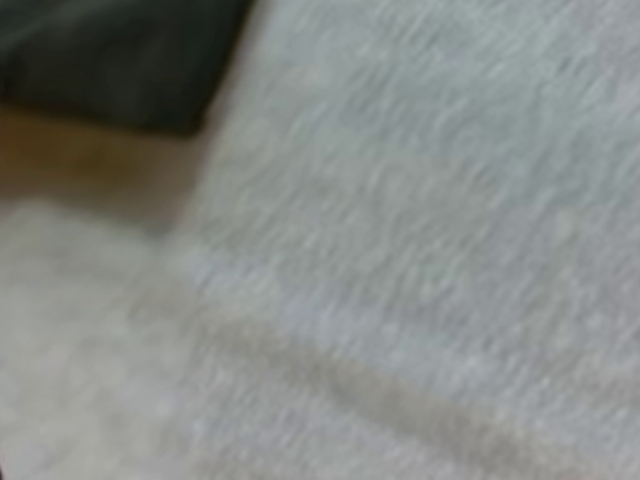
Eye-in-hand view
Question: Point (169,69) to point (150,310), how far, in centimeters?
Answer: 9.6

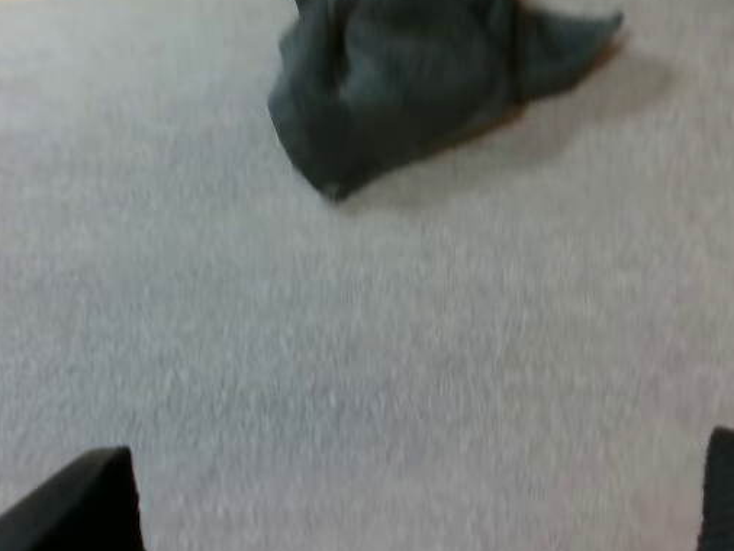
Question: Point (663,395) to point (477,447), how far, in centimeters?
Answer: 9.4

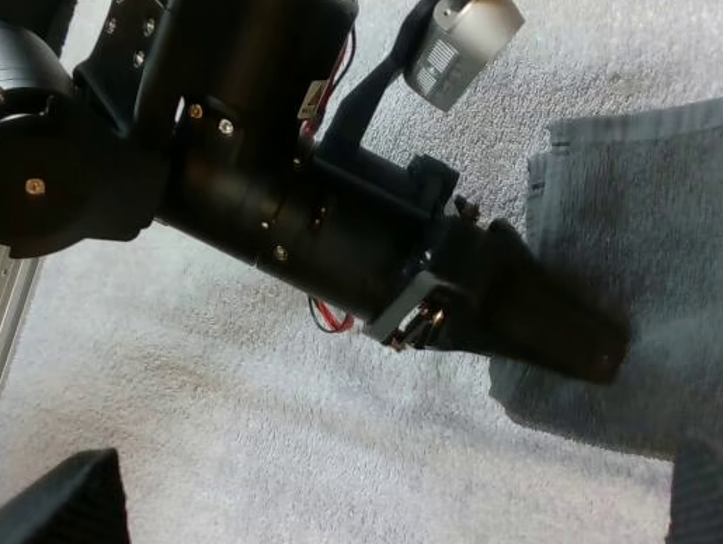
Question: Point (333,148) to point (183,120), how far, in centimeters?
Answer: 5.7

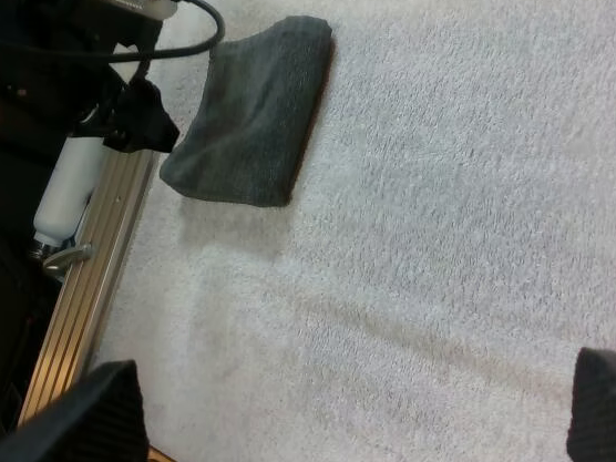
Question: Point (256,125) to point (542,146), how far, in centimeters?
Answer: 23.8

